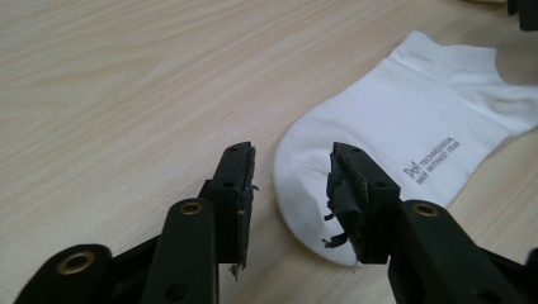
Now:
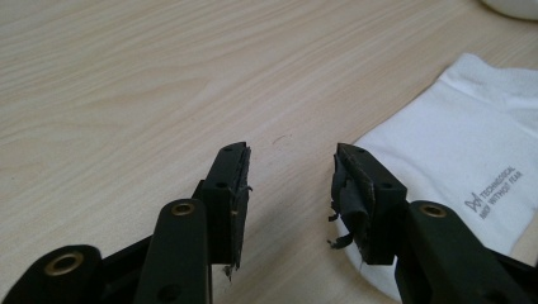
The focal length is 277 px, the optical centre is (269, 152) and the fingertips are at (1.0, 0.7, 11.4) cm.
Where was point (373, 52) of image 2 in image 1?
[327, 31]
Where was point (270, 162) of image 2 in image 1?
[218, 137]
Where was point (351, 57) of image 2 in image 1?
[306, 36]
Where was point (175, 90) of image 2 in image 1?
[125, 69]
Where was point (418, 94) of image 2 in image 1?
[368, 70]
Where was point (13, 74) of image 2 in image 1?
out of view
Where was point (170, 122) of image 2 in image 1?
[119, 100]
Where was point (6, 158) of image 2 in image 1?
out of view
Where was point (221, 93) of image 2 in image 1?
[172, 71]
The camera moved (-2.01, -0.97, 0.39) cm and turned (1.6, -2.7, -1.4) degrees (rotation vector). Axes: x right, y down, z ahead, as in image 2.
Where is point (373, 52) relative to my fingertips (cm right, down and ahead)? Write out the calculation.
Match in image 1: (327, 31)
Lens distortion: small
Corrected for the turn = (327, 31) rotated by (-1.6, 2.7, 1.4) degrees = (343, 40)
Parallax in x = 343 - 373 = -30 px
Pixels from centre = 343 - 269 = 74 px
Depth = (focal length * move right - pixels from centre * move ahead) / parallax = (277 * (-2.01) - 74 * 0.39) / (-30) = (-556.77 - 28.86) / (-30) = -585.63 / (-30) = 19.5 cm
Right of the camera = (x - centre x) * depth / focal length = (373 - 269) * 19.5 / 277 = 7.3 cm
Down from the camera = (y - centre y) * depth / focal length = (52 - 152) * 19.5 / 277 = -7.0 cm
From the fingertips = (right, down, depth) - fingertips = (7.3, -7.0, 19.5) - (1.0, 0.7, 11.4) = (6.3, -7.7, 8.1) cm
Would closing now pinch that exact spot? no
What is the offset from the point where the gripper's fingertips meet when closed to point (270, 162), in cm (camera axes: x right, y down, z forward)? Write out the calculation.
Match in image 1: (218, 137)
Lens distortion: small
Corrected for the turn = (218, 137) rotated by (-1.6, 2.7, 1.4) degrees = (232, 144)
Parallax in x = 232 - 270 = -38 px
Pixels from centre = 232 - 269 = -37 px
Depth = (focal length * move right - pixels from centre * move ahead) / parallax = (277 * (-2.01) - (-37) * 0.39) / (-38) = (-556.77 - (-14.43)) / (-38) = -542.34 / (-38) = 14.3 cm
Right of the camera = (x - centre x) * depth / focal length = (270 - 269) * 14.3 / 277 = 0.1 cm
Down from the camera = (y - centre y) * depth / focal length = (162 - 152) * 14.3 / 277 = 0.5 cm
From the fingertips = (right, down, depth) - fingertips = (0.1, 0.5, 14.3) - (1.0, 0.7, 11.4) = (-0.9, -0.2, 2.9) cm
Would closing now pinch that exact spot? no
